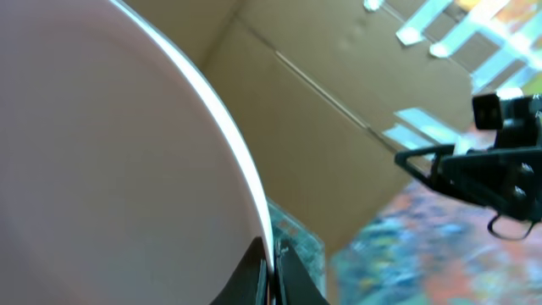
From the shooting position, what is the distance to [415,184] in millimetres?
826

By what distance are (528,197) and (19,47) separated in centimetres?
36.3

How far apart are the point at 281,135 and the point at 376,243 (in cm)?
46.6

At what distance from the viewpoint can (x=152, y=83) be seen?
0.336 ft

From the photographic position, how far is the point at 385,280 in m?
0.892

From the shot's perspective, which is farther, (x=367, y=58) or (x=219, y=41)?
(x=219, y=41)

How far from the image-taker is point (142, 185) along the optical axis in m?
0.121

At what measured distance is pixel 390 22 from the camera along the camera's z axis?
781 mm

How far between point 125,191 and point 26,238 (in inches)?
2.68

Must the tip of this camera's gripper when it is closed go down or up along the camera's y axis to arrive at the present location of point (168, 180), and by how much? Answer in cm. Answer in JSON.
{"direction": "up", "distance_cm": 2.2}

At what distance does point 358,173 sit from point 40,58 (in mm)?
843

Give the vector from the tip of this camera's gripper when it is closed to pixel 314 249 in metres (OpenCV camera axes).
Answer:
(0.121, 0.234, 0.668)

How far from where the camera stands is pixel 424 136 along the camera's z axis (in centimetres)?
80.0

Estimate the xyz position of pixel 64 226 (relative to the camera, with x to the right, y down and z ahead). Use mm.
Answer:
(-105, 37, 138)

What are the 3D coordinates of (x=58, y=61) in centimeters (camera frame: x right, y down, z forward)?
(-8.6, -3.7, 11.0)

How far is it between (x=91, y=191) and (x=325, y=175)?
0.806 metres

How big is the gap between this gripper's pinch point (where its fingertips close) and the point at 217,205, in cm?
2.8

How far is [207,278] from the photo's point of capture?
121 mm

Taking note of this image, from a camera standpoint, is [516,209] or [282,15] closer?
[516,209]

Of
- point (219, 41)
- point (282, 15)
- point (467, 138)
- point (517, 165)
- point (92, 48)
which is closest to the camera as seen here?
point (92, 48)

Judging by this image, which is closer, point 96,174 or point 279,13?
point 96,174

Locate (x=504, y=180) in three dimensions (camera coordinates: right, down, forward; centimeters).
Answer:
(21.0, 2.5, 24.5)

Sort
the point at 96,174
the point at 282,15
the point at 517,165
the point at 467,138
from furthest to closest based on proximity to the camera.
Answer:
the point at 282,15
the point at 467,138
the point at 517,165
the point at 96,174

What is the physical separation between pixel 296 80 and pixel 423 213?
0.564m

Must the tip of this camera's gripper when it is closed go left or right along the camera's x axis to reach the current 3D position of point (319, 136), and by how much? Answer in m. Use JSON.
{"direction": "right", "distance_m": 0.155}

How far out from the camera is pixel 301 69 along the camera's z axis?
0.864 meters

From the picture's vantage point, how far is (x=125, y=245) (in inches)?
5.22
